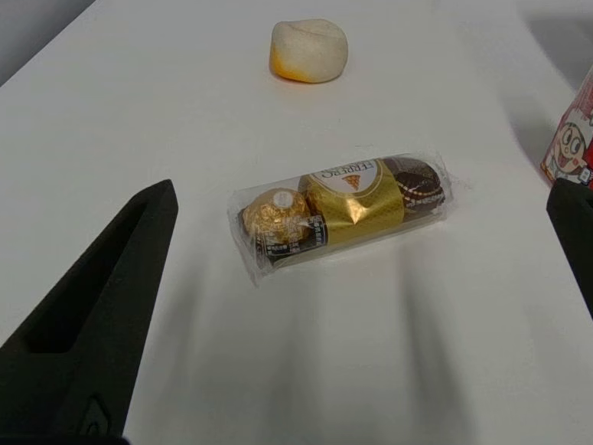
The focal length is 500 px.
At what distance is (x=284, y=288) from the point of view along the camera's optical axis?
0.24 metres

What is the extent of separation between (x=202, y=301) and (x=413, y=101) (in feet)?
0.77

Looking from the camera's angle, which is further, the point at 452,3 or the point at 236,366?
the point at 452,3

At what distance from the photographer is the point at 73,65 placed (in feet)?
1.40

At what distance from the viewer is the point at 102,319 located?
0.269 feet

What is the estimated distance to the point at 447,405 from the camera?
0.639ft

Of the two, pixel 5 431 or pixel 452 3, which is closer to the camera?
pixel 5 431

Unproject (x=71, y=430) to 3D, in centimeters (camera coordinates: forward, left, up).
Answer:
(6.9, 3.0, -2.8)

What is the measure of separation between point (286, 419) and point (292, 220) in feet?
0.30

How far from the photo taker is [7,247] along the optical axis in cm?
26.7

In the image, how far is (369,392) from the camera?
0.20m

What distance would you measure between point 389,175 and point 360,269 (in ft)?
0.17

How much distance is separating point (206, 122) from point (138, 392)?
0.21m

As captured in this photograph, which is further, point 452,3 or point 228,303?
point 452,3

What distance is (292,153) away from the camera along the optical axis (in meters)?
0.33

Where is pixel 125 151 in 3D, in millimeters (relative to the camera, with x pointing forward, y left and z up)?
(333, 112, 47)

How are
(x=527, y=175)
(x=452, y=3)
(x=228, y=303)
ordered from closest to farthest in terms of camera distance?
(x=228, y=303), (x=527, y=175), (x=452, y=3)

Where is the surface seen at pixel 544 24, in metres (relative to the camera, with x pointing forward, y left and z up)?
(0.499, -0.262, 0.210)

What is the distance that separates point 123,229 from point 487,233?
21.6 centimetres

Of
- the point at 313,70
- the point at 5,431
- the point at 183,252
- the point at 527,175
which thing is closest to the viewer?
the point at 5,431

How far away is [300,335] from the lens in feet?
0.73

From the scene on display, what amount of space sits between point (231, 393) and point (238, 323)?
34 mm

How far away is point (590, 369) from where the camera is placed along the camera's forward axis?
0.20 m
